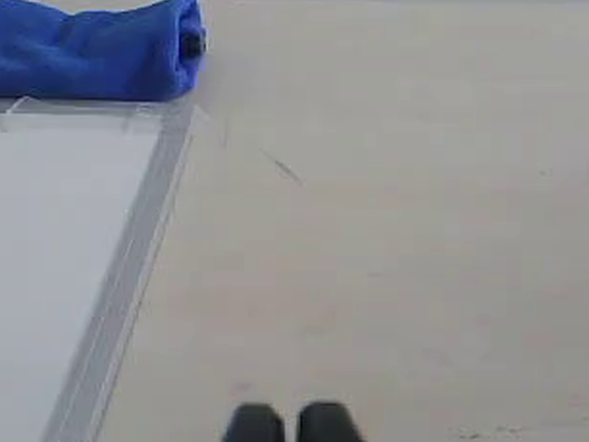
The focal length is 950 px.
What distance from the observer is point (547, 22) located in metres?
0.627

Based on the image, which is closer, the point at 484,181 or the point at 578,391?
the point at 578,391

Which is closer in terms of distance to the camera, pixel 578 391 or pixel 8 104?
pixel 578 391

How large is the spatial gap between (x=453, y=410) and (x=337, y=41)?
12.56 inches

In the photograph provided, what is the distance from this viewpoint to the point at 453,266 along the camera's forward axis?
0.425m

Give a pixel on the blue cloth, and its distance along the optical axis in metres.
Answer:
(70, 45), 0.546 metres

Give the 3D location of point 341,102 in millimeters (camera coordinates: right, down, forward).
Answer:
(27, -69, 547)

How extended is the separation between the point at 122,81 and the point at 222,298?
0.590 feet

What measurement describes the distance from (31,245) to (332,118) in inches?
7.27

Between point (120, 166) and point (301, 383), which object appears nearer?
point (301, 383)

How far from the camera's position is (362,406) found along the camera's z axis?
14.07 inches

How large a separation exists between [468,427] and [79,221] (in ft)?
0.685

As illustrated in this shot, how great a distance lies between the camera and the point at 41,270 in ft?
1.385

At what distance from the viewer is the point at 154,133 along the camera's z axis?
1.695 ft

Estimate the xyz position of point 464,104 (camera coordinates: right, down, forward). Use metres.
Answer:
(0.098, -0.067, 0.543)

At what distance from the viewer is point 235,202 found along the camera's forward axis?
0.468 meters

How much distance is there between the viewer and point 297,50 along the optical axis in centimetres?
60.3

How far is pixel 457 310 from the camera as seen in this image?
1.313 ft
